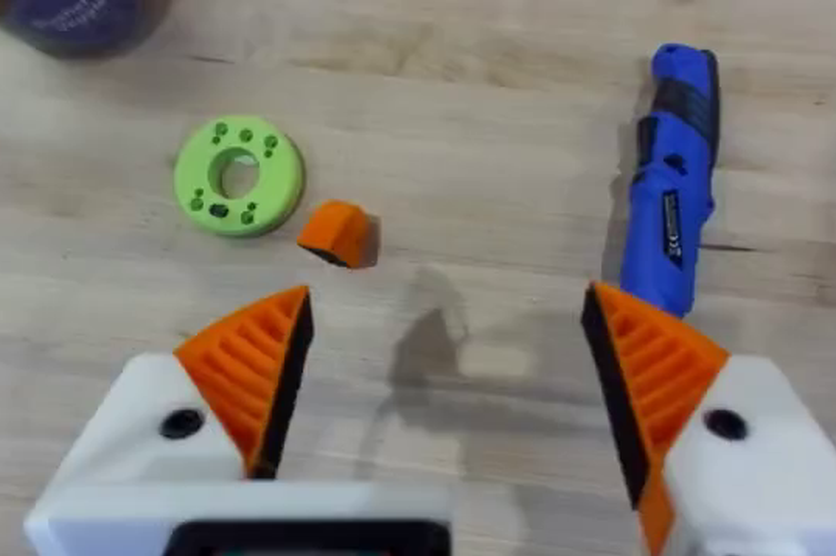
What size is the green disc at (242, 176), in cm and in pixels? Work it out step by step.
Actual size ≈ 9.1 cm
Edge pixels: (174, 176), (302, 176)
Size in the image = 302 - 174 = 128 px
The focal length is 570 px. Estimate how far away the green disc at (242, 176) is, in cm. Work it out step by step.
Depth = focal length · actual size / size in the image = 570 · 9.1 / 128 = 40.5 cm
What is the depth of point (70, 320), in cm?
41.8
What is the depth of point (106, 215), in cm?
42.7
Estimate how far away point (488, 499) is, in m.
0.390
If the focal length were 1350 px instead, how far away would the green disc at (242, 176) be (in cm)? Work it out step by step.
Depth = focal length · actual size / size in the image = 1350 · 9.1 / 128 = 96.0 cm
